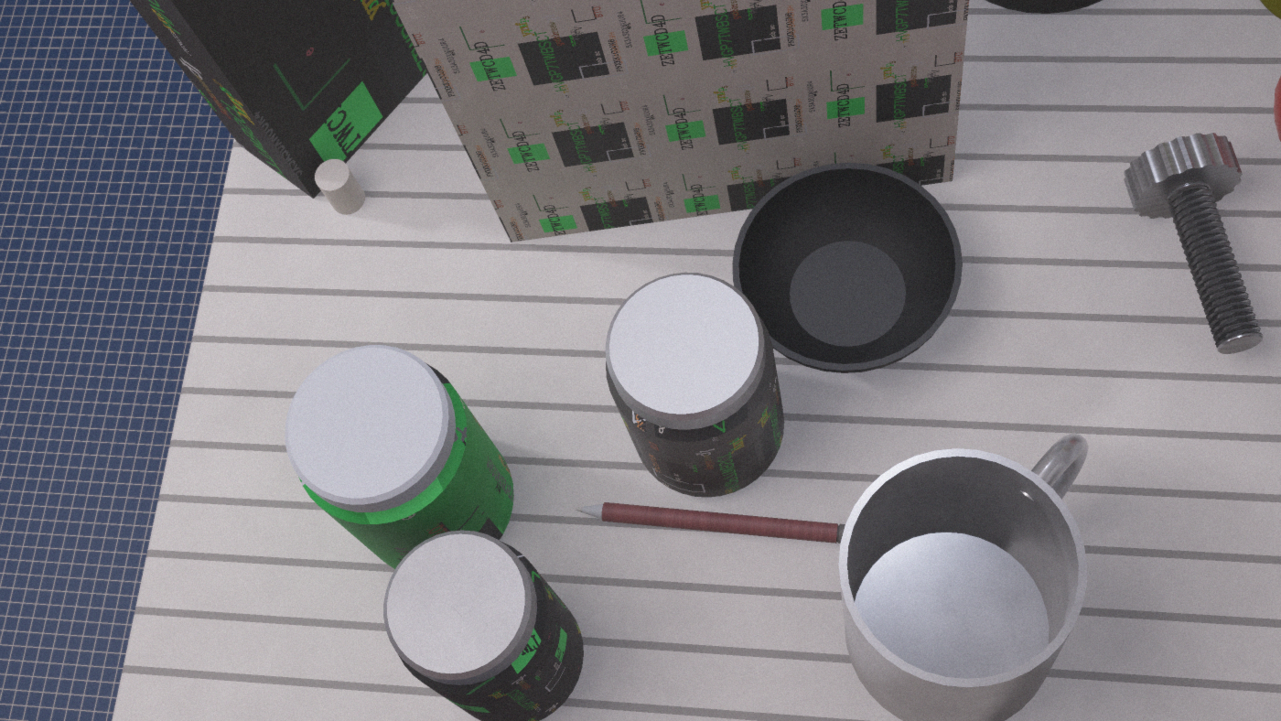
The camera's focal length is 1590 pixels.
<question>Give the 3D distance separating the bowl located at 848,266 and the jar located at 695,383.</question>
<answer>5.9 in.</answer>
<question>depth from camera for the bowl located at 848,266</question>
<answer>29.1 in.</answer>
<question>Pick the nearer of the spot at pixel 37,601 and the jar located at 695,383.</question>
<answer>The jar located at 695,383.</answer>
